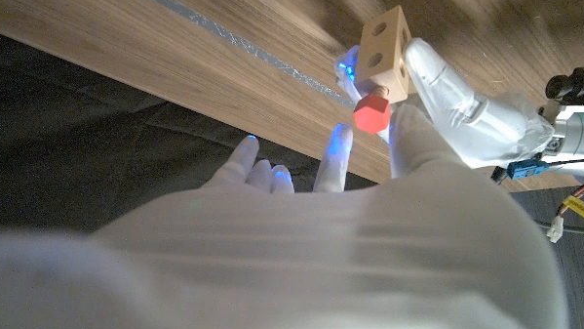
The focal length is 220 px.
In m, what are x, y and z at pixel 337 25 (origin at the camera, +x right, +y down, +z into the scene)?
(0.059, -0.161, 0.278)

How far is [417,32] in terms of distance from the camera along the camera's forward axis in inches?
10.51

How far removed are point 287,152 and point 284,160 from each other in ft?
0.08

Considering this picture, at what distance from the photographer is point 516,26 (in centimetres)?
24.0

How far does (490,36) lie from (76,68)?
672 mm

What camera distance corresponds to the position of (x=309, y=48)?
0.32 meters

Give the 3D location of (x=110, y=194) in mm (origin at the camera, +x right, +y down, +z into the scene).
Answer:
(-346, 55, 431)

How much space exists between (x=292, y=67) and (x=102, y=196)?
0.41 meters

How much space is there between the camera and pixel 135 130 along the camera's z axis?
0.47m

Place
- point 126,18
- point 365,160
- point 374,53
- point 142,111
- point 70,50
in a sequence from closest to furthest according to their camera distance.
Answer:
point 374,53 → point 126,18 → point 70,50 → point 142,111 → point 365,160

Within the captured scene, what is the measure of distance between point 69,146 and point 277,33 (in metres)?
0.43

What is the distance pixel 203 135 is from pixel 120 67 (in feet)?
0.59

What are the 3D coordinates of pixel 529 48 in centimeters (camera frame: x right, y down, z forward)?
(29.3, -13.2, 25.8)

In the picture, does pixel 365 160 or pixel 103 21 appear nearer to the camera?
pixel 103 21

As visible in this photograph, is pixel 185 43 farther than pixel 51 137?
No

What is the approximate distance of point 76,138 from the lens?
0.43 metres

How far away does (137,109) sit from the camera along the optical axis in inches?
19.10

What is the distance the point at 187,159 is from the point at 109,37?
0.23m

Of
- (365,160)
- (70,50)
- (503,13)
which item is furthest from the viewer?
(365,160)

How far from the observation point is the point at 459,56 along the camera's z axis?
28.3cm

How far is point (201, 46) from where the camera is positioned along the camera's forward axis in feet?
1.14

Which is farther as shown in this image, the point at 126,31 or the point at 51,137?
the point at 51,137

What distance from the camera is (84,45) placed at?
0.39m
